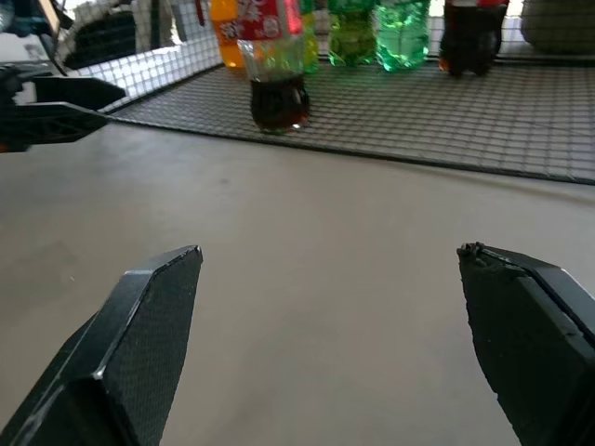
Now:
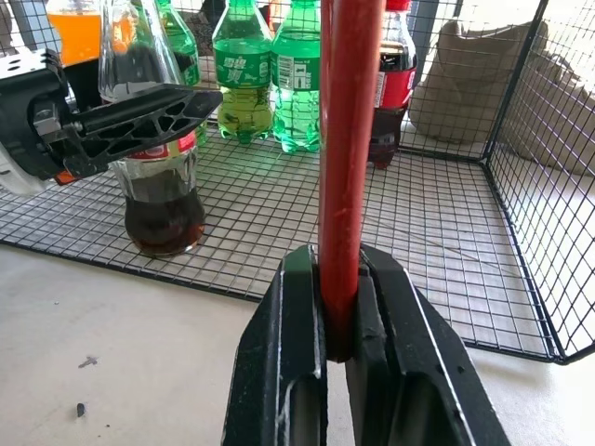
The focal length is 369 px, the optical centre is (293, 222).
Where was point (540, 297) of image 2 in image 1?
out of view
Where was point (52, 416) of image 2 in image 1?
[201, 203]
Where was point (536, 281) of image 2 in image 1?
out of view
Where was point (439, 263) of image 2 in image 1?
[525, 131]
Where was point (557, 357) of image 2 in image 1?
out of view
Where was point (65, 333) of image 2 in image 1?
[209, 169]
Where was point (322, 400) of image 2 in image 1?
on the gripper
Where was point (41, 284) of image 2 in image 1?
[194, 149]
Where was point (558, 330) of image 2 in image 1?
out of view
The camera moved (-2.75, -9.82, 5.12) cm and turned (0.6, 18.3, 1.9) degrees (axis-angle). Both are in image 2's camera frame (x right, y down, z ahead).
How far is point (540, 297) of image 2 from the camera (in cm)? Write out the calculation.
Match in image 1: out of view, so can't triangulate
Depth by eye ≈ 23.6 cm
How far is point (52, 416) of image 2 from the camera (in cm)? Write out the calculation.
Match in image 1: (201, 203)
Lens distortion: small
Without the rotation = (201, 203) rotated by (-0.6, -18.3, -1.9) degrees = (59, 210)
Shift in y = 210 - 416 = -206 px
Pixels from centre = 210 - 222 = -12 px
Depth = (focal length * move down - pixels from centre * move ahead) / shift = (369 * (-9.82) - (-12) * 5.12) / (-206) = (-3623.58 - (-61.44)) / (-206) = -3562.14 / (-206) = 17.3 cm
